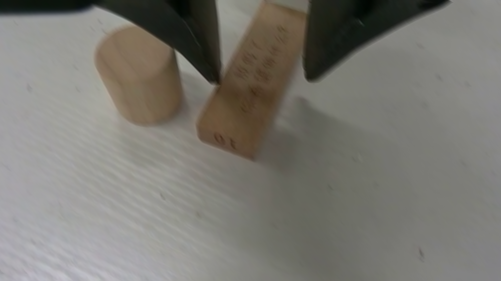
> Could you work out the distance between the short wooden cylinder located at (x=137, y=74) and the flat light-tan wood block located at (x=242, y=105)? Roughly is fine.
4 cm
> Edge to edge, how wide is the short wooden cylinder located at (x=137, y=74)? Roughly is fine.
3 cm
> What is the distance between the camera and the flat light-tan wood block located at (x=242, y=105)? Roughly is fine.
15 cm
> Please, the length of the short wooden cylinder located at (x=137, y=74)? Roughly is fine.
4 cm
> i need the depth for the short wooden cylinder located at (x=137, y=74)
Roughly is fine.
13 cm
